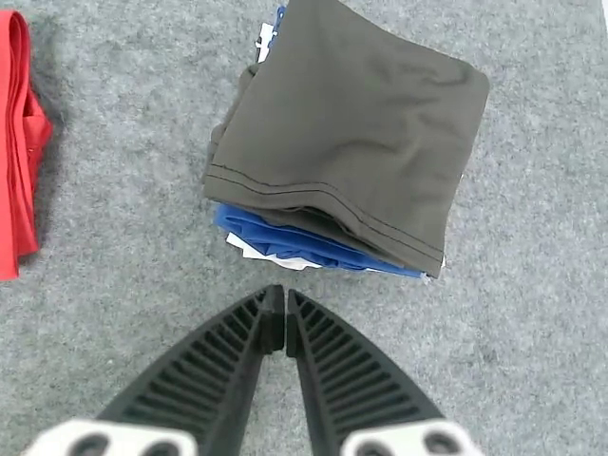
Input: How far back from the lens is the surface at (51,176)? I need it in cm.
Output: 26.7 centimeters
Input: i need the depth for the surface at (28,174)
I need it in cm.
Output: 24.7 centimeters
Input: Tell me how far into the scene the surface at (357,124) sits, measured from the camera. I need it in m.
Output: 0.285 meters
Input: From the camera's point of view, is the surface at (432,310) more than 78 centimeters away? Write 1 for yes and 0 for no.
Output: 0
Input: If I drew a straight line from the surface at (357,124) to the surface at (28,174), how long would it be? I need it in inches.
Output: 7.9 inches
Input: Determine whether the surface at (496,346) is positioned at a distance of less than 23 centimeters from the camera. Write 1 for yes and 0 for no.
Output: 0
